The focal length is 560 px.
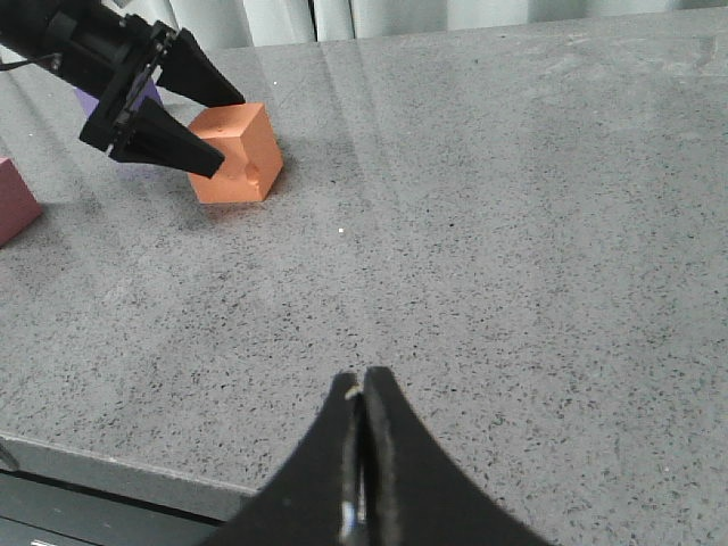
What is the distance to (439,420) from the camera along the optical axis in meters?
0.278

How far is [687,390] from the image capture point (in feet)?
0.875

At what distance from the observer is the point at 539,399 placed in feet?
0.908

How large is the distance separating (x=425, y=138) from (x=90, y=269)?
30.3 cm

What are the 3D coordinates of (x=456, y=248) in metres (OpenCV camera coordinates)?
(0.065, -0.008, 0.379)

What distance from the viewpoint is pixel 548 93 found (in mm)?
530

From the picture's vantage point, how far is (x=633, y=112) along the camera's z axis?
0.476m

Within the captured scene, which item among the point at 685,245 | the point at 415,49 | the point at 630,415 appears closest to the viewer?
the point at 630,415

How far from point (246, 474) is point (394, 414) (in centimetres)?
20.8

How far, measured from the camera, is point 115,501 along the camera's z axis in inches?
12.53

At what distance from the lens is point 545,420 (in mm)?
268

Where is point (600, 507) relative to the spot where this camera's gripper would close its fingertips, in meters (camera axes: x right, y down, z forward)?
(0.096, 0.070, 0.116)

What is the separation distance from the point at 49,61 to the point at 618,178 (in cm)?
41.0

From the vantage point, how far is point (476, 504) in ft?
0.224

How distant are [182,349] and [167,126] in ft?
0.546

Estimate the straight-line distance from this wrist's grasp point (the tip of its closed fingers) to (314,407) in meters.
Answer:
0.190

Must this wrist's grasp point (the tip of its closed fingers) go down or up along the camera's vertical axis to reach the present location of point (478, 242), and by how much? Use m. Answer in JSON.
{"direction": "up", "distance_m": 0.043}

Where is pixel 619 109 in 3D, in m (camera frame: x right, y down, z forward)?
(0.222, -0.128, 0.483)

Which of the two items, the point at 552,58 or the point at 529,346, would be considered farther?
the point at 552,58

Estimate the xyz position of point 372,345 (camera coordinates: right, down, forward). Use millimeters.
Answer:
(7, 50, 325)

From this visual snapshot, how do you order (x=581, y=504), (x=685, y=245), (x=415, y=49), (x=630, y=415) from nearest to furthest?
(x=581, y=504) < (x=630, y=415) < (x=685, y=245) < (x=415, y=49)

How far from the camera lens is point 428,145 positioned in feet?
1.637

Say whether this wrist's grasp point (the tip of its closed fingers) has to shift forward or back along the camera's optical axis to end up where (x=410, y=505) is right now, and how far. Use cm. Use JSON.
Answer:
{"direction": "back", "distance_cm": 4.9}

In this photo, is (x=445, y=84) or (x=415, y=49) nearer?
(x=445, y=84)

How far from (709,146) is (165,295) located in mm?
411

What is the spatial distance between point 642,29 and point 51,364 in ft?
2.098

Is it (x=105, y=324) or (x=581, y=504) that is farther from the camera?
(x=105, y=324)
